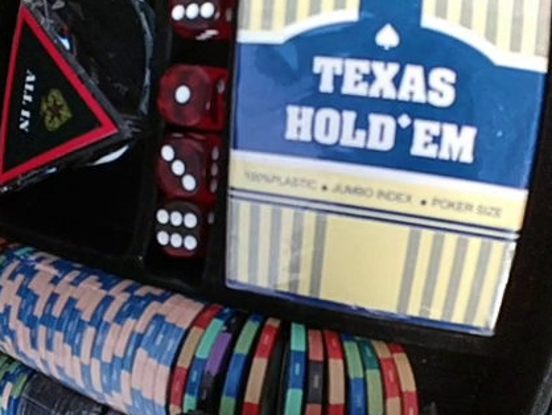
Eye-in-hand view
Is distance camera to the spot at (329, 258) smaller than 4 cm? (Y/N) N
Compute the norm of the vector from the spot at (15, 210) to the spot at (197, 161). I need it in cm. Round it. 8 cm
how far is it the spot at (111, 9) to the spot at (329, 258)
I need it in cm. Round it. 10 cm
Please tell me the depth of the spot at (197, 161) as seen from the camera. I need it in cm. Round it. 11 cm
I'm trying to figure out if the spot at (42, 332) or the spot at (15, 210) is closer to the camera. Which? the spot at (42, 332)
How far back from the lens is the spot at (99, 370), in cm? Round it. 10 cm
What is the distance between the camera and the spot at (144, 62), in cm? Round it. 12 cm
